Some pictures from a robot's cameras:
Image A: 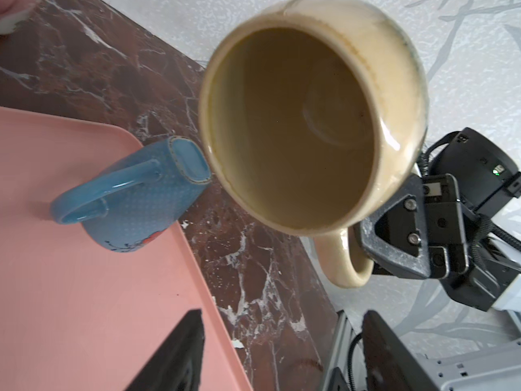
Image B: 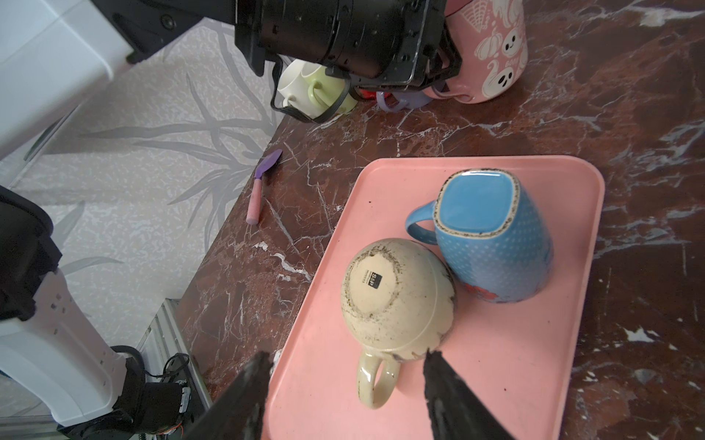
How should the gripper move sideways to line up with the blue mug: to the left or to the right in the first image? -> left
